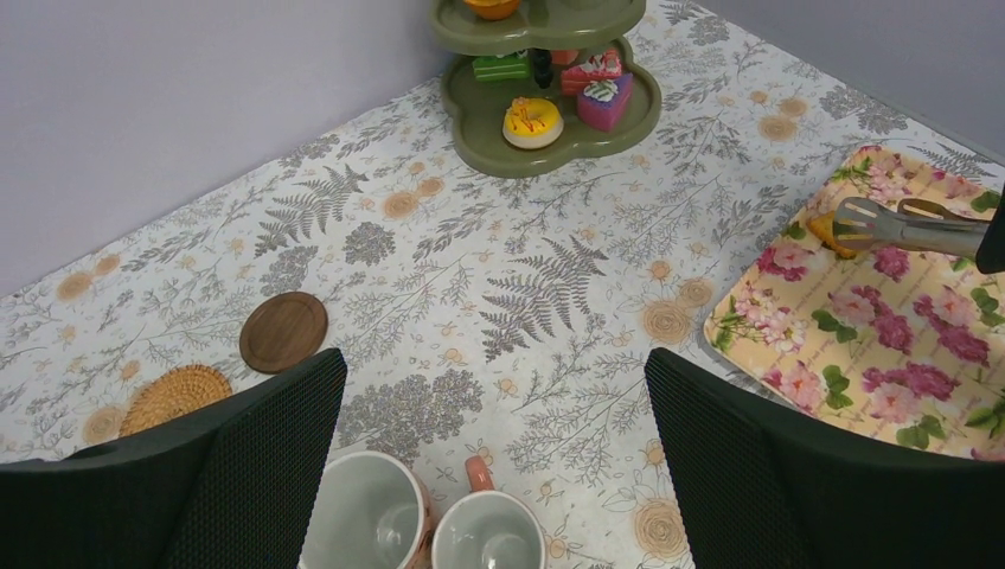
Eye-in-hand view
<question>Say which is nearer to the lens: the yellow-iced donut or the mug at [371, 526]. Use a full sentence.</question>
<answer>Comparing the yellow-iced donut with the mug at [371, 526], the nearer to the camera is the mug.</answer>
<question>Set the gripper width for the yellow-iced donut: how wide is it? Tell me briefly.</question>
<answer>For the yellow-iced donut, the width is 67mm.</answer>
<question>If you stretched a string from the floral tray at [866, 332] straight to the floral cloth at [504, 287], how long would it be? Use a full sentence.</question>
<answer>The distance from the floral tray at [866, 332] to the floral cloth at [504, 287] is 314mm.</answer>
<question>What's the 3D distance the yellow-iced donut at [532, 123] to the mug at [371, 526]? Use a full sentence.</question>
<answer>The segment joining the yellow-iced donut at [532, 123] and the mug at [371, 526] has a length of 431mm.</answer>
